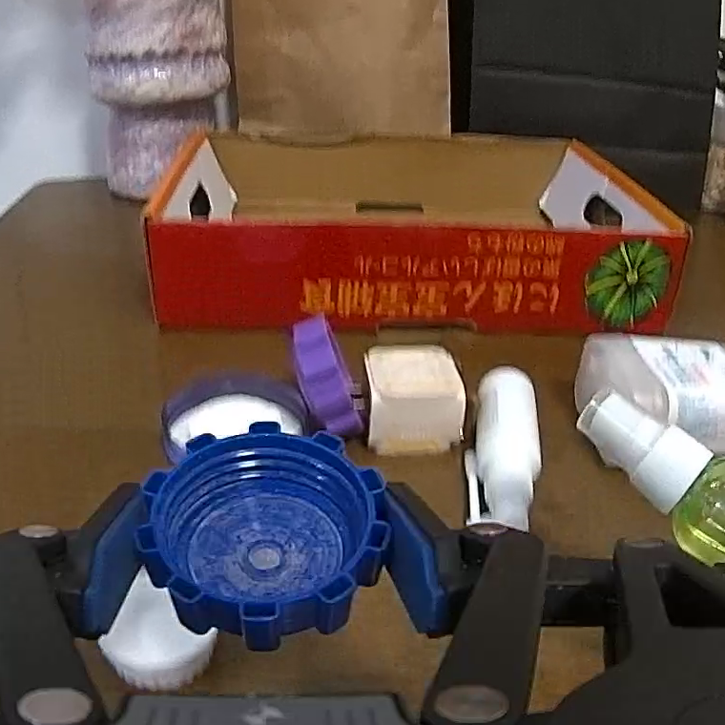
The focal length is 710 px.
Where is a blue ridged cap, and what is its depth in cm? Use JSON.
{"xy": [261, 532], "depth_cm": 14.7}
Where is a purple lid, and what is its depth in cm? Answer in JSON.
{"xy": [323, 377], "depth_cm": 30.4}
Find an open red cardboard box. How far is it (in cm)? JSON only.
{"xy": [414, 279], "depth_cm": 40.3}
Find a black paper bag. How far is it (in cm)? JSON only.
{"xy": [590, 12], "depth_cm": 55.4}
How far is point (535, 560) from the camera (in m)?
0.094
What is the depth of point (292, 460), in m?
0.155
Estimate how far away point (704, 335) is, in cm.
41.0
